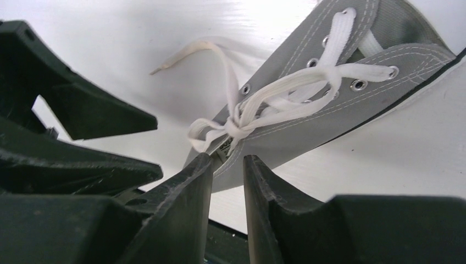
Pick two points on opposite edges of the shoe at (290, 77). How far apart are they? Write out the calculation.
Real span: about 15.6 cm
Edge pixels: (191, 126), (420, 14)
Span in pixels = sqrt((420 - 191)^2 + (126 - 14)^2) = 255 px
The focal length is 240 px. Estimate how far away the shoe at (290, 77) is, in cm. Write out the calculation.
Distance from the camera = focal length * real span / span in pixels = 240 * 15.6 / 255 = 14.7 cm
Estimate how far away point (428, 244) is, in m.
0.030
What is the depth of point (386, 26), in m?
0.128
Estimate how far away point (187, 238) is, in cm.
6.8
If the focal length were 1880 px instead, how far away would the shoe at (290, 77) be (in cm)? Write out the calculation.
Distance from the camera = focal length * real span / span in pixels = 1880 * 15.6 / 255 = 115.0 cm
